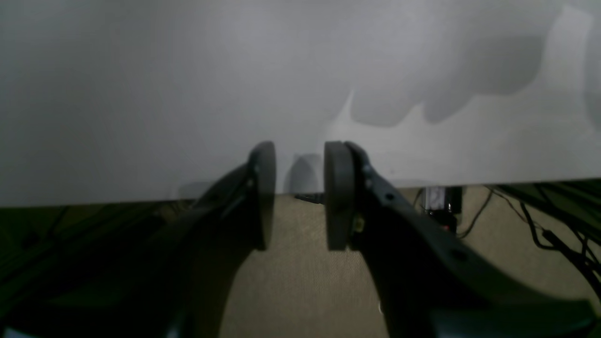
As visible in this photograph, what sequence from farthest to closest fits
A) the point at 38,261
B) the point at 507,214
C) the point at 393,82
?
the point at 507,214, the point at 38,261, the point at 393,82

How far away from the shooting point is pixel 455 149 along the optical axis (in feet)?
0.415

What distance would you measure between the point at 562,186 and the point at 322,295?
2.980 ft

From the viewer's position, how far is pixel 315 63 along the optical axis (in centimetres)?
12.2

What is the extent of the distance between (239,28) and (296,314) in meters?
1.183

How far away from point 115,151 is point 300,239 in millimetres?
910

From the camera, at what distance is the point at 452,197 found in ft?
2.731

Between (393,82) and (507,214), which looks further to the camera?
(507,214)

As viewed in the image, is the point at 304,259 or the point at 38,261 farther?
the point at 304,259

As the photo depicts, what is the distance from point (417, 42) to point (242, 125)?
9.3cm

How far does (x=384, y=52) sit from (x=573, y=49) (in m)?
0.085

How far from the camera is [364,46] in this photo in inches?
4.68

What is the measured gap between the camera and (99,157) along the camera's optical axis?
14.4 centimetres

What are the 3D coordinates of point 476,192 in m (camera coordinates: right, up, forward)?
(0.606, -0.074, 0.898)

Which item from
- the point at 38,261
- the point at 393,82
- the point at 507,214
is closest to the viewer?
the point at 393,82

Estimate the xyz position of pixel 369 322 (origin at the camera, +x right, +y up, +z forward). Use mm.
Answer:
(270, -630, 1060)

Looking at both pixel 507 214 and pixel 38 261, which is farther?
pixel 507 214

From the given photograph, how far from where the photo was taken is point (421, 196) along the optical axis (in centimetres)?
87.6

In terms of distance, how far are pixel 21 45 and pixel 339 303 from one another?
3.759 feet

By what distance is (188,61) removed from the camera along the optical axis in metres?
0.128

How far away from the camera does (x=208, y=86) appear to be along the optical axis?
0.425ft

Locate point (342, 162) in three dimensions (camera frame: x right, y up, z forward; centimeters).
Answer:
(1.3, 0.3, 9.0)

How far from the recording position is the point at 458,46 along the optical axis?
11.6 centimetres
